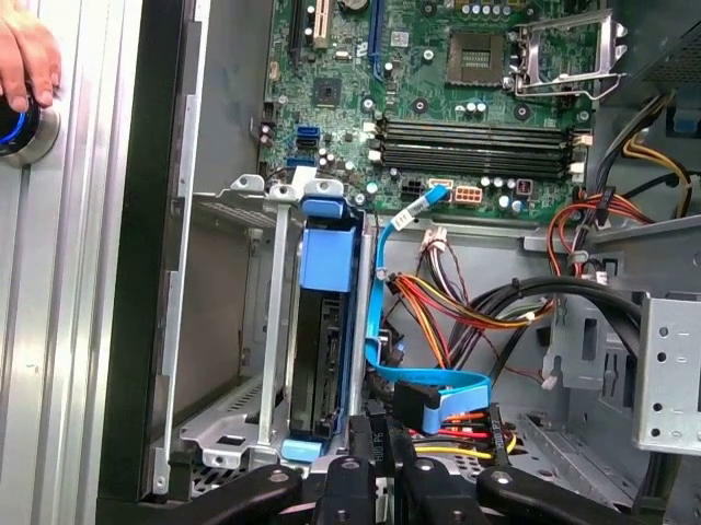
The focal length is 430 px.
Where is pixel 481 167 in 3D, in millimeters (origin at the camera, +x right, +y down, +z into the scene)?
(95, -73, 314)

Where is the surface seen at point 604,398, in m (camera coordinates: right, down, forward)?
(0.159, 0.082, 0.268)

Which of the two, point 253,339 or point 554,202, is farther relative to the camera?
point 253,339

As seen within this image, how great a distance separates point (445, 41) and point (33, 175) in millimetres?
361

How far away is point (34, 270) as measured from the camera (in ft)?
1.213

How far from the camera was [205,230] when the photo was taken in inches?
10.05

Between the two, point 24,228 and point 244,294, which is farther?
point 24,228

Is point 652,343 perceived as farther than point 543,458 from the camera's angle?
No

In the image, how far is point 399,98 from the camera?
0.325 meters

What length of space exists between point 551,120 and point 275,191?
0.231 meters

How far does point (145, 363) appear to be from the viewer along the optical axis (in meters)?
0.177

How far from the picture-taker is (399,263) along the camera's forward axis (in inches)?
13.20

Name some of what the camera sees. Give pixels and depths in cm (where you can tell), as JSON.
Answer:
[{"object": "disk", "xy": [326, 329], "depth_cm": 19.1}, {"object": "blue data cable", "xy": [438, 395]}]

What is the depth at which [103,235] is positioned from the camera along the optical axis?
0.366 m

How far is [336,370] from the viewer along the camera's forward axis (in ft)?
0.627

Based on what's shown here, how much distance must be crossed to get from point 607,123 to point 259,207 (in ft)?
0.879

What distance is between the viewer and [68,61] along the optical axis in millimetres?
369

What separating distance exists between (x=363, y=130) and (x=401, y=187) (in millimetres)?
55
